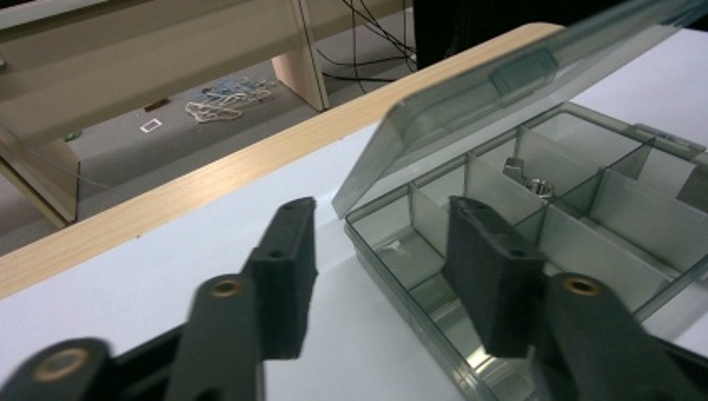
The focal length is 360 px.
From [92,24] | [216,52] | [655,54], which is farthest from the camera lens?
[216,52]

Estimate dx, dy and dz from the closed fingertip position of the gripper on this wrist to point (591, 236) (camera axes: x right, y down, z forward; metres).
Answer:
(0.110, 0.010, 0.068)

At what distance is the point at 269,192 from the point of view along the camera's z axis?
318 millimetres

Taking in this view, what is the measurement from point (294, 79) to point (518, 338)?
2.020 metres

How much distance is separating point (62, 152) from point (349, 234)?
78.99 inches

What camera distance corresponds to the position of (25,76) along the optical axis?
1171mm

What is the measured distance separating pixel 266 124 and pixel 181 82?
18.76 inches

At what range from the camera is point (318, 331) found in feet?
0.701

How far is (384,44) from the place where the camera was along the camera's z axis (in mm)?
2272

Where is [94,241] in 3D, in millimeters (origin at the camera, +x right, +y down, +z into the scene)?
(-245, 38, 340)

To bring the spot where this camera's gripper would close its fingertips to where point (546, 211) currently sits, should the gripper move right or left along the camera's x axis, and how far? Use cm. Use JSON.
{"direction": "right", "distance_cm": 9.7}

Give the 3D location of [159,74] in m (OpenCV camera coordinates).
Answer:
(-0.743, -0.484, 1.376)

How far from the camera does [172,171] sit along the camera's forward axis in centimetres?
165.3

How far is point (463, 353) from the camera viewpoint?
0.619 feet

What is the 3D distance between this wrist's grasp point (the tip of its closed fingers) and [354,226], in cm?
11.7

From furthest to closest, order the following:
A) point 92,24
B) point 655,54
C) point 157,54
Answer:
point 157,54, point 92,24, point 655,54

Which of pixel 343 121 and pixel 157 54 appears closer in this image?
pixel 343 121

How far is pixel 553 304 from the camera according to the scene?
0.209 ft

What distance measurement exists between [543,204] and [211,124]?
6.507 ft

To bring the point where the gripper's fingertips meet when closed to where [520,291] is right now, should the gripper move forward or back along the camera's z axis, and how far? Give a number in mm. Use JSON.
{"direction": "back", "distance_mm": 42}

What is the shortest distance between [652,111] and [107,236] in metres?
0.509

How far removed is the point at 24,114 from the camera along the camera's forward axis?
1.223 m

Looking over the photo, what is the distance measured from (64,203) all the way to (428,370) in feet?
5.777

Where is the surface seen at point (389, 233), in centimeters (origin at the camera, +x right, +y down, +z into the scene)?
(2.4, 2.2, 24.7)

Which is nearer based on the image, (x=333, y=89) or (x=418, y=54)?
(x=418, y=54)

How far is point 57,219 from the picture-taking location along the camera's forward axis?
4.687ft

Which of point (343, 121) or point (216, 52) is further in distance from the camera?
point (216, 52)
